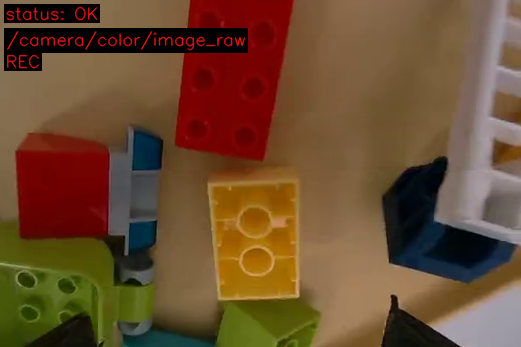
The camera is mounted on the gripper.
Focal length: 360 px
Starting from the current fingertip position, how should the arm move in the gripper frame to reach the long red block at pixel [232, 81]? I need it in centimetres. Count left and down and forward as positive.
[+0.2, -5.7, +5.1]
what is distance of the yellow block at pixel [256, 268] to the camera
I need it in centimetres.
13.6
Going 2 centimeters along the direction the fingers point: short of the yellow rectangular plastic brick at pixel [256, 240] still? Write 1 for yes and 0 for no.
1
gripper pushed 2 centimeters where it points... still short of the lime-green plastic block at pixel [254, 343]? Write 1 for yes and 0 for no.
1
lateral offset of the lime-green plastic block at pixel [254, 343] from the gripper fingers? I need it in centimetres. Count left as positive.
-0.6
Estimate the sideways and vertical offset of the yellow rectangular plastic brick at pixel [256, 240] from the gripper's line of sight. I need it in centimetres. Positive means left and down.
[-0.6, -0.2]
